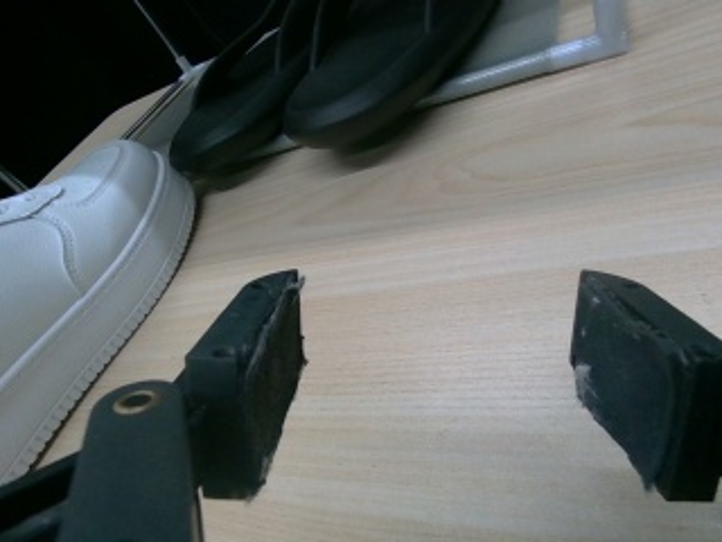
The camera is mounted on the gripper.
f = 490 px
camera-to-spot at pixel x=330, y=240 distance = 9.1 inches
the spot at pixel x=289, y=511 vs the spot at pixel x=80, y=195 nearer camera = the spot at pixel x=289, y=511
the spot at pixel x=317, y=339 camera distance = 7.5 inches
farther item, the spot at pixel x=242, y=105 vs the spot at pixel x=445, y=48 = the spot at pixel x=242, y=105
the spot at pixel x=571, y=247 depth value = 6.2 inches
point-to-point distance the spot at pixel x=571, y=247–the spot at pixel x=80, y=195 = 9.8 inches
